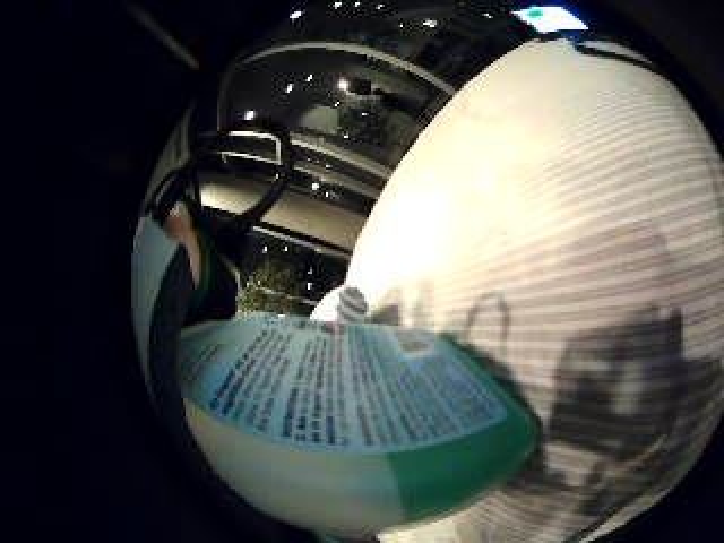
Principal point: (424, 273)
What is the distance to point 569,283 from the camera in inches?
2.37

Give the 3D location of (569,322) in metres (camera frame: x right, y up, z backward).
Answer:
(0.056, -0.019, -0.056)

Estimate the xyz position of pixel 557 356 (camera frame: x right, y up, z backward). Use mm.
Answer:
(52, -32, -55)

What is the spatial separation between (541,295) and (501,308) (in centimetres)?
2.4

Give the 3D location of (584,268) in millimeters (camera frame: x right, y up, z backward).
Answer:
(63, 2, -55)

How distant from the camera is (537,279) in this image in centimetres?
7.5

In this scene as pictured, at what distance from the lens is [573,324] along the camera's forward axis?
5.4cm

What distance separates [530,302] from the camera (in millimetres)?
74

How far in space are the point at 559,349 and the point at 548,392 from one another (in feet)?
0.06

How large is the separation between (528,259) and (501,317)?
32 mm

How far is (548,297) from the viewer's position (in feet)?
0.22

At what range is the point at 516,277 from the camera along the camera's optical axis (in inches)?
3.37

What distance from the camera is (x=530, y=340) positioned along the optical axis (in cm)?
6.8

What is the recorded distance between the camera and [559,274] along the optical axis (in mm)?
65

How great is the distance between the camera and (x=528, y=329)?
71 mm
